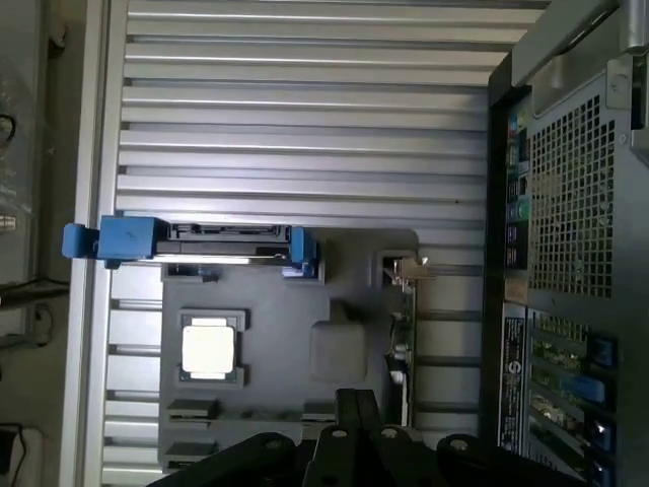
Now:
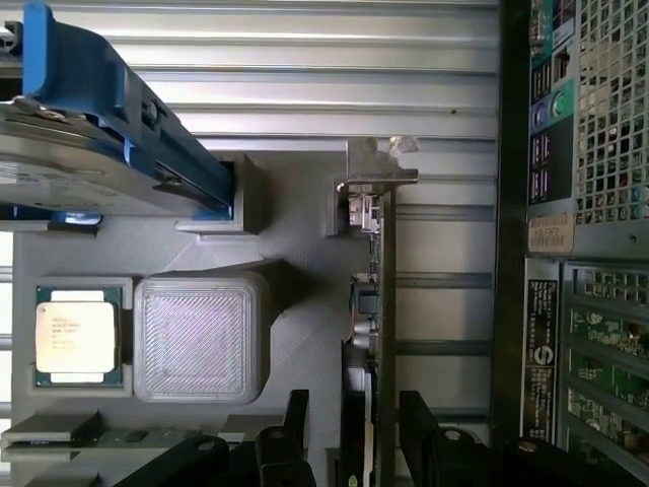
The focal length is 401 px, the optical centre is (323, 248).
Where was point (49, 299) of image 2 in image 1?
[190, 324]
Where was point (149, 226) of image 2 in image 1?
[253, 276]
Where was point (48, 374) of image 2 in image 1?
[189, 373]
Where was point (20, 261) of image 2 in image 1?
[169, 298]
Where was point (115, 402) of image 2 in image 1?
[230, 392]
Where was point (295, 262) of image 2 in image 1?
[351, 302]
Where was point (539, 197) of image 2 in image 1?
[511, 264]
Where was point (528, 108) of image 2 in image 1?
[505, 204]
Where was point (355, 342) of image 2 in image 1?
[395, 356]
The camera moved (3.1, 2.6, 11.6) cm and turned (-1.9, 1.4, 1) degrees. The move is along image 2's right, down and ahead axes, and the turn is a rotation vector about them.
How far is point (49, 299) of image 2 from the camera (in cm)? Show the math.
Same point in image 1: (190, 324)
Lens distortion: small
Without the rotation = (190, 324) rotated by (1.9, -1.4, -1) degrees = (181, 313)
Parallax in x = 181 - 49 = 132 px
Pixels from centre = 181 - 323 = -142 px
Depth = (focal length * move right - pixels from centre * move ahead) / parallax = (401 * 3.1 - (-142) * 11.6) / 132 = (1243.1 - (-1647.2)) / 132 = 2890.3 / 132 = 21.9 cm
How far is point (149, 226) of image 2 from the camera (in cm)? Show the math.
Same point in image 1: (253, 276)
Lens distortion: small
Without the rotation = (253, 276) rotated by (1.9, -1.4, -1) degrees = (243, 264)
Parallax in x = 243 - 149 = 94 px
Pixels from centre = 243 - 323 = -80 px
Depth = (focal length * move right - pixels from centre * move ahead) / parallax = (401 * 3.1 - (-80) * 11.6) / 94 = (1243.1 - (-928)) / 94 = 2171.1 / 94 = 23.1 cm
